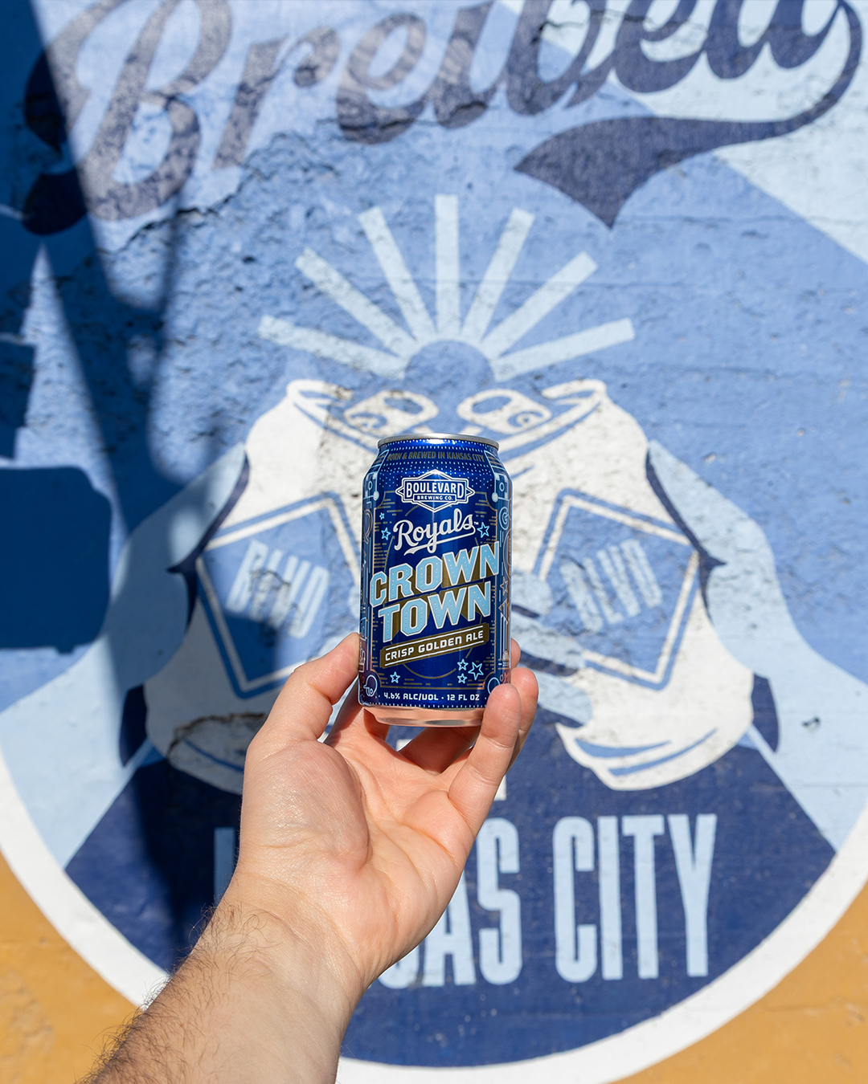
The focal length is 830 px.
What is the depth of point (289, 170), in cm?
50.8
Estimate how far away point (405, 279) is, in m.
0.509
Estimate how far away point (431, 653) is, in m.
0.342
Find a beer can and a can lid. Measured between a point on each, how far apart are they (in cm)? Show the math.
Beer can: pixel (436, 579), depth ~ 34.4 cm
Can lid: pixel (439, 438), depth ~ 35.7 cm
Gap across the image ~ 6.0 cm
Depth gap = 35.7 - 34.4 = 1.3 cm
Total distance = sqrt(gap across the image**2 + depth gap**2) = sqrt(6.0**2 + 1.3**2) = 6.1 cm
